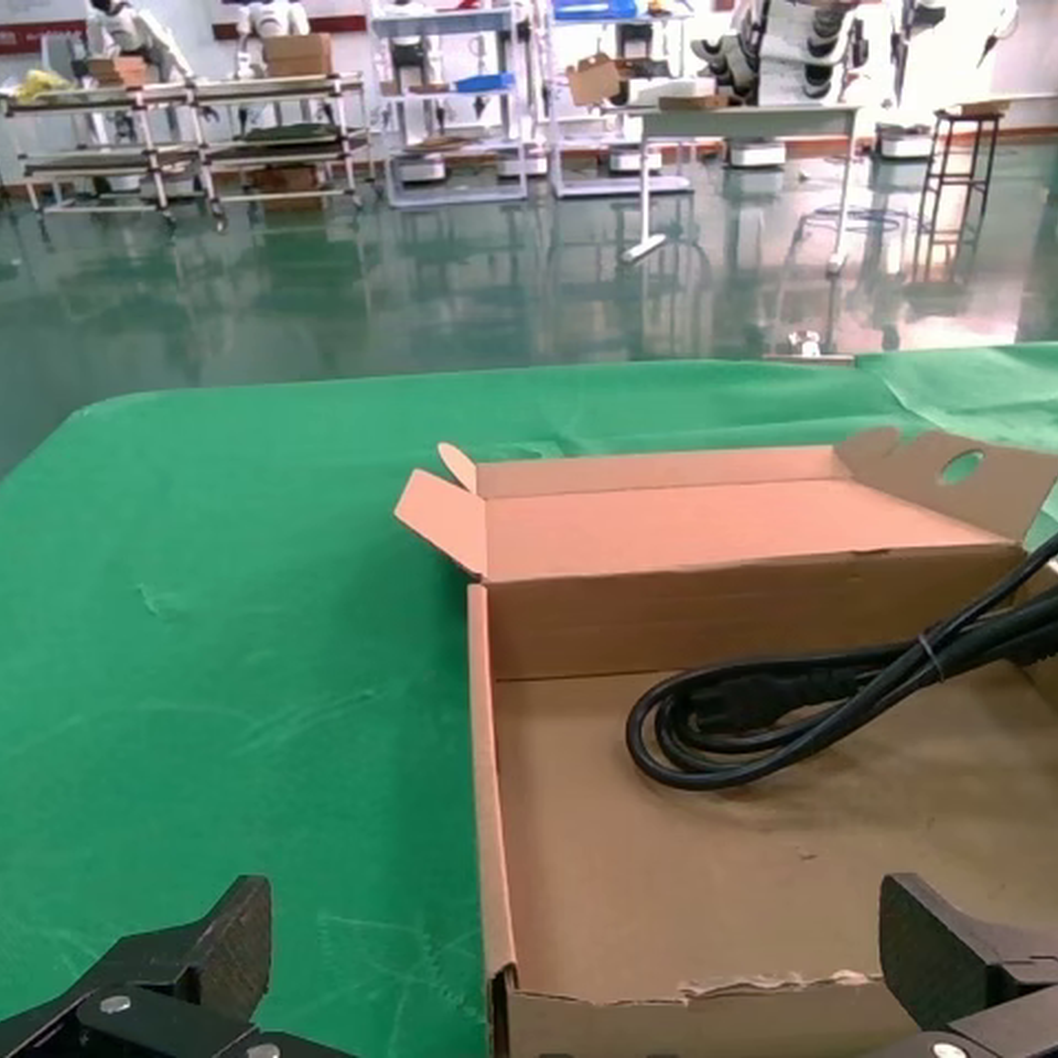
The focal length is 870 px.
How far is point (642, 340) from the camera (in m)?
2.890
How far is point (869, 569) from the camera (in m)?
0.383
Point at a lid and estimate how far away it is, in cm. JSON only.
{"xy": [609, 516], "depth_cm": 47.3}
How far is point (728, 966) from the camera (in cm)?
26.8
